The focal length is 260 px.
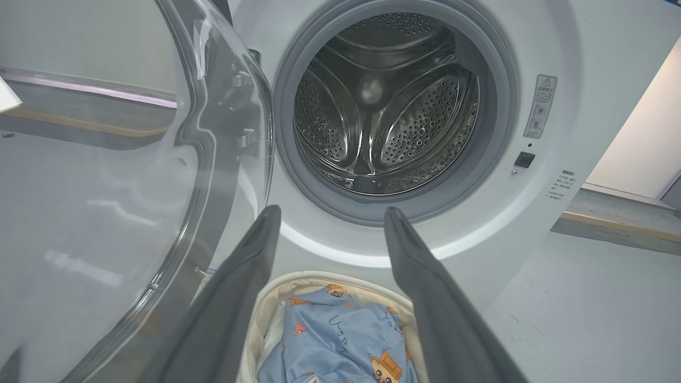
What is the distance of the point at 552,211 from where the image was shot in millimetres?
412

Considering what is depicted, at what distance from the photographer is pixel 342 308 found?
0.446m

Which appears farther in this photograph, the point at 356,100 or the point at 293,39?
the point at 356,100

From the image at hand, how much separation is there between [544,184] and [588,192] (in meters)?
1.373

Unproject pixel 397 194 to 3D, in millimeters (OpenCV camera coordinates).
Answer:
(107, 5, 503)

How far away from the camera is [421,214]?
17.74 inches

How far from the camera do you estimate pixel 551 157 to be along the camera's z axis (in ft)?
1.231

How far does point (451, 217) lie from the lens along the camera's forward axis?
0.453 meters

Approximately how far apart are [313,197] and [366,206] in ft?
0.337

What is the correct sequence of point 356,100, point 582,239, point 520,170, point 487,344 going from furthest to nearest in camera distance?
1. point 582,239
2. point 356,100
3. point 520,170
4. point 487,344

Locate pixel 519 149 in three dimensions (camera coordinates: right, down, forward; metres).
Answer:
(0.260, -0.061, 0.380)

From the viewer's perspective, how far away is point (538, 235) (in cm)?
43.6

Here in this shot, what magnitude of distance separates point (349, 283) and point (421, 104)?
1.614 ft

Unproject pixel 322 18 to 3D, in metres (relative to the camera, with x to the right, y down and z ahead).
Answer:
(-0.021, -0.202, 0.300)

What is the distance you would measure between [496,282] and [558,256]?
804 millimetres

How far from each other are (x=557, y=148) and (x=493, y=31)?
19.3 cm

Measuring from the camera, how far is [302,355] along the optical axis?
38.6 centimetres

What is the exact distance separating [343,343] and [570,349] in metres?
0.709

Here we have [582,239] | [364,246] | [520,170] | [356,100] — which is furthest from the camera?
[582,239]

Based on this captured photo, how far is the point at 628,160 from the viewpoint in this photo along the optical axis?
129.4 centimetres

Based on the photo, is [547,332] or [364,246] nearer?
[364,246]

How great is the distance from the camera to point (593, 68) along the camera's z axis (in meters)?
0.304
